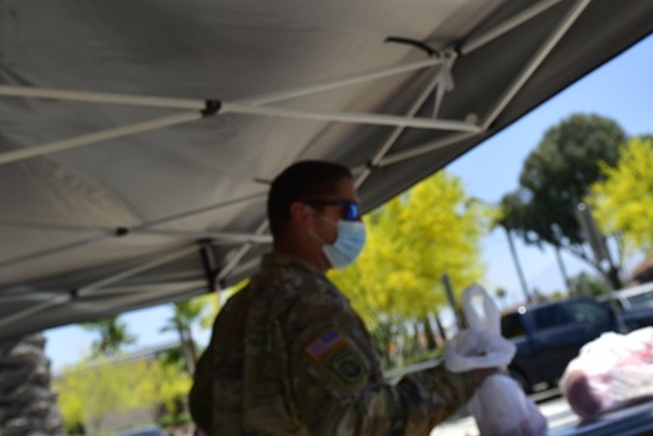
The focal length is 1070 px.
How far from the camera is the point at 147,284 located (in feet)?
21.5

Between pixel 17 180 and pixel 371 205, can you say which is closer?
pixel 17 180

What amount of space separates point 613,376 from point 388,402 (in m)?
0.91

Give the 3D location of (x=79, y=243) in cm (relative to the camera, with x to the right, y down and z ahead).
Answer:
(-118, 12, 507)

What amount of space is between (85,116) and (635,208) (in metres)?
34.1

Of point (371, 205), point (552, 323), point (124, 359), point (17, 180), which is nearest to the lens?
point (17, 180)

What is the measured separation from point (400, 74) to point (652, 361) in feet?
4.46

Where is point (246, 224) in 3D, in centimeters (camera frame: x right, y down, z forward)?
(-43, 3, 575)

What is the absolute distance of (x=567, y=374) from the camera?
3.41 meters

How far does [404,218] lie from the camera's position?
23.7 m

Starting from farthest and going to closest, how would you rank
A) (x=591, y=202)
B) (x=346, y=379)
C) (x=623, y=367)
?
(x=591, y=202) > (x=623, y=367) > (x=346, y=379)

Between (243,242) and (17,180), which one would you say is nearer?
(17,180)

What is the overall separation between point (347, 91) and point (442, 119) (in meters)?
0.53

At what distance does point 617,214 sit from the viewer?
3716 cm

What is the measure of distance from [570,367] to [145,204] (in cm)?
225

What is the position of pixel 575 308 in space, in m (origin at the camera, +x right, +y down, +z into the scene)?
(4.40, 1.58, 19.47)

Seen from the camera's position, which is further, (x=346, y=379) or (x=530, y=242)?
(x=530, y=242)

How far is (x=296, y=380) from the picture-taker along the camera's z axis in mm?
2815

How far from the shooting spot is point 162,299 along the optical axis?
6.88 m

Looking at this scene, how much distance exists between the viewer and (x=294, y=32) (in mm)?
3405

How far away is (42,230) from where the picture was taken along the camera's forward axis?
4931mm

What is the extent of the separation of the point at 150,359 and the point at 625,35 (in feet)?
114

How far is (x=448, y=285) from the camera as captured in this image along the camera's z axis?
779 inches
